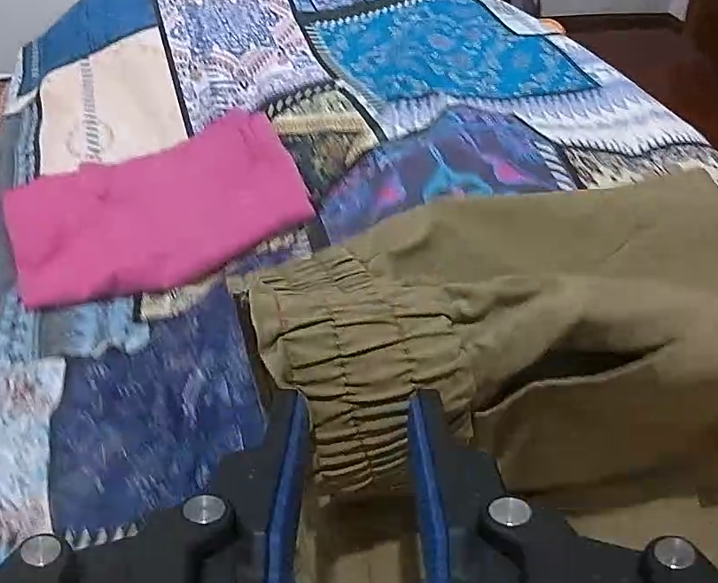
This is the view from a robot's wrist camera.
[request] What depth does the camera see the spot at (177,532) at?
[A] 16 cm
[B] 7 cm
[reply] B
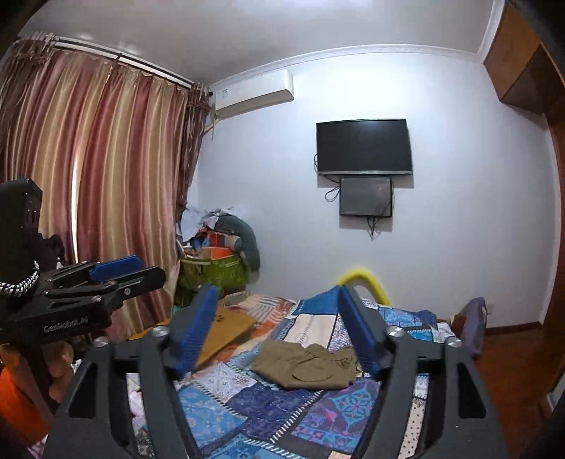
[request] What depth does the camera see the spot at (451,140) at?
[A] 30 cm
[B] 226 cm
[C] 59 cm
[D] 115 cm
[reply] D
